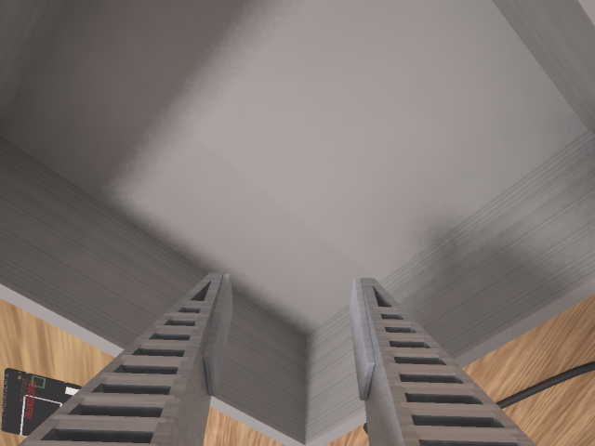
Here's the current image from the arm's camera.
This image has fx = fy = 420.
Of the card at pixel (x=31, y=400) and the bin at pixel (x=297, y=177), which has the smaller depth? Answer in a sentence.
Comparing the card at pixel (x=31, y=400) and the bin at pixel (x=297, y=177), the smaller distance from the camera belongs to the bin.
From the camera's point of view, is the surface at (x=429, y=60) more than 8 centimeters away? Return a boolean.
True
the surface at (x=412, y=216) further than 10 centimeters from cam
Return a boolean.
True
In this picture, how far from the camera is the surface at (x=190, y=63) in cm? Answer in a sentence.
Along the camera's viewing axis, the surface at (x=190, y=63) is 18.4 centimeters out.
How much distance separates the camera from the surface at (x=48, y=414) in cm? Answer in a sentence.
The z-distance from the camera to the surface at (x=48, y=414) is 33.2 centimeters.
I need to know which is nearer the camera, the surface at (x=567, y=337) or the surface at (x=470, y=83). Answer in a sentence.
Of the surface at (x=470, y=83) and the surface at (x=567, y=337), the one nearer the lens is the surface at (x=470, y=83).
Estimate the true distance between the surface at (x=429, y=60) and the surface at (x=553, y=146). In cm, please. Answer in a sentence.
The distance separating the surface at (x=429, y=60) and the surface at (x=553, y=146) is roughly 7.6 centimeters.
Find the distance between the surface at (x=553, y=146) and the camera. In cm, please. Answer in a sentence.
In camera coordinates, the surface at (x=553, y=146) has a depth of 20.3 centimeters.
